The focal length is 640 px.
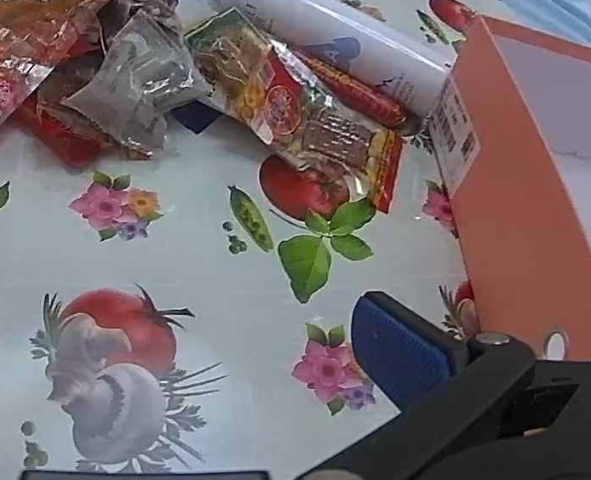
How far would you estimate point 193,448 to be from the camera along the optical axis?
31.7cm

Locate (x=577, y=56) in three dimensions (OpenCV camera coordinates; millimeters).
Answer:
(252, -145, 500)

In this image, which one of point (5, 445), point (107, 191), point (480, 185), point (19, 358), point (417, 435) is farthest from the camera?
point (480, 185)

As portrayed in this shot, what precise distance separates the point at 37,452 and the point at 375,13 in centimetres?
52.9

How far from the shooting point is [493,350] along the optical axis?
4.03 inches

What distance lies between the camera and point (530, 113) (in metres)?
0.388

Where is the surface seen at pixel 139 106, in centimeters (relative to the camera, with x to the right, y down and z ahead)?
(-10.2, -8.8, 40.3)

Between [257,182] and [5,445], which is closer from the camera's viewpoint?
[5,445]

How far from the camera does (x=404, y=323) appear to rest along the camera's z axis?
127mm

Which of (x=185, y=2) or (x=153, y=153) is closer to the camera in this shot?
(x=153, y=153)

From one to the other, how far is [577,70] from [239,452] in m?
0.418

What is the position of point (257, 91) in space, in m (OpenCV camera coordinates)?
(-0.027, -0.110, 0.464)

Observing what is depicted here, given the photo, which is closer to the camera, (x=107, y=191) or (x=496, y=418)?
(x=496, y=418)

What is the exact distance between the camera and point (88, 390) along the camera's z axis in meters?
0.315

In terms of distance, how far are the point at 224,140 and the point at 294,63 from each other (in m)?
0.105

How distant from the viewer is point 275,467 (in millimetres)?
325

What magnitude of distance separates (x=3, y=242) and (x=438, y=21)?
0.520 metres

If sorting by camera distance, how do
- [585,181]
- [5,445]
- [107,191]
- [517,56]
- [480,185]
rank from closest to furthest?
1. [5,445]
2. [107,191]
3. [480,185]
4. [517,56]
5. [585,181]

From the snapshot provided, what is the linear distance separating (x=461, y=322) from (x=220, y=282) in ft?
0.547

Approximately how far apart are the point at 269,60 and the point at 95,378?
288 millimetres

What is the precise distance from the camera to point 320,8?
1.700ft

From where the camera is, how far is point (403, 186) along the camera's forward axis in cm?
49.0

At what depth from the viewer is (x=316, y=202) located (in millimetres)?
451
